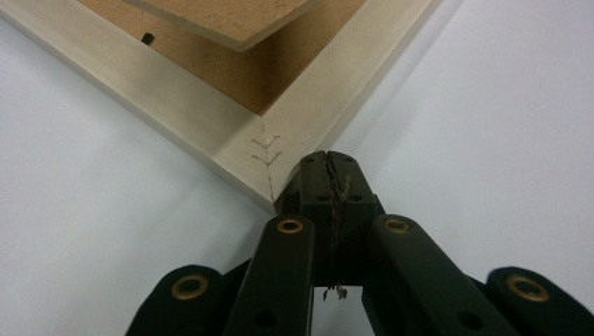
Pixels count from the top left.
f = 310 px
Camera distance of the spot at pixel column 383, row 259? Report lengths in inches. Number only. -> 2.6
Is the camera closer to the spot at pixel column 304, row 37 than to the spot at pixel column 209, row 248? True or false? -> False.
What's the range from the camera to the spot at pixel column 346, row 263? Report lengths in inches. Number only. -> 3.1
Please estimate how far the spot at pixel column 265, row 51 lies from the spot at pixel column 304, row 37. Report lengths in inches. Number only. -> 0.8
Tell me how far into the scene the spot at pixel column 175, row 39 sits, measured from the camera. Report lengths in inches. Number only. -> 5.8
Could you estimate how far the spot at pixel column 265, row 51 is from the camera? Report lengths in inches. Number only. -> 5.5
